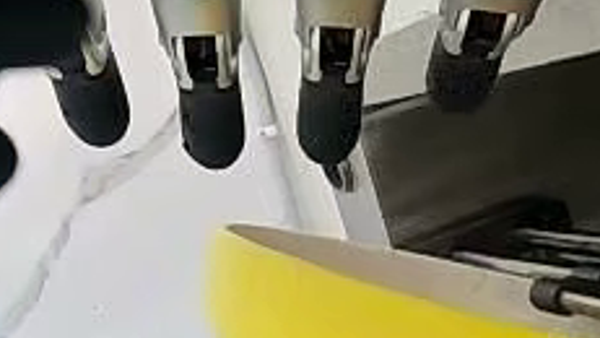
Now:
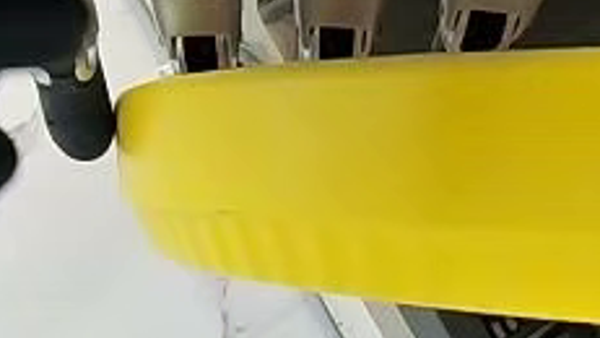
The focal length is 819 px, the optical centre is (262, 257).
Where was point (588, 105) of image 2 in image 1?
[514, 328]
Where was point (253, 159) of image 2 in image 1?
[298, 296]
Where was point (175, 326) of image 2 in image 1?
out of view
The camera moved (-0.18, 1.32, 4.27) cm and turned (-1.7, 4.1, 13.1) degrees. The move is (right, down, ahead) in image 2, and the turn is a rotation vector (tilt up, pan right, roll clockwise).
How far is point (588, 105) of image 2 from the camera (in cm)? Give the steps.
Match in image 1: (514, 328)
Lens distortion: small
Without the rotation = (514, 328) rotated by (1.7, -4.1, -13.1) degrees = (458, 252)
Shift in y = 252 - 105 = 147 px
Pixels from centre = 252 - 257 = -5 px
Depth = (focal length * move down - pixels from centre * move ahead) / shift = (819 * 1.32 - (-5) * 4.27) / 147 = (1081.08 - (-21.35)) / 147 = 1102.43 / 147 = 7.5 cm
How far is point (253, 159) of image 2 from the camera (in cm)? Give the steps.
Match in image 1: (298, 296)
Lens distortion: small
Without the rotation = (298, 296) rotated by (1.7, -4.1, -13.1) degrees = (245, 269)
Shift in y = 269 - 159 = 110 px
Pixels from centre = 269 - 257 = 12 px
Depth = (focal length * move down - pixels from centre * move ahead) / shift = (819 * 1.32 - 12 * 4.27) / 110 = (1081.08 - 51.24) / 110 = 1029.84 / 110 = 9.4 cm
